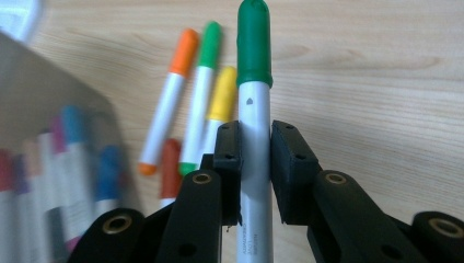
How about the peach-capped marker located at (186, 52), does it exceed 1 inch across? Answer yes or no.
No
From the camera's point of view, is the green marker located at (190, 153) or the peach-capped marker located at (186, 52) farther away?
The peach-capped marker
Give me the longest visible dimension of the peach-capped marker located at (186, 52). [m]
About 0.134 meters
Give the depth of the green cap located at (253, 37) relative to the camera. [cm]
About 10.0 centimeters
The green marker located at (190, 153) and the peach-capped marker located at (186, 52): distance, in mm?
About 94 millimeters
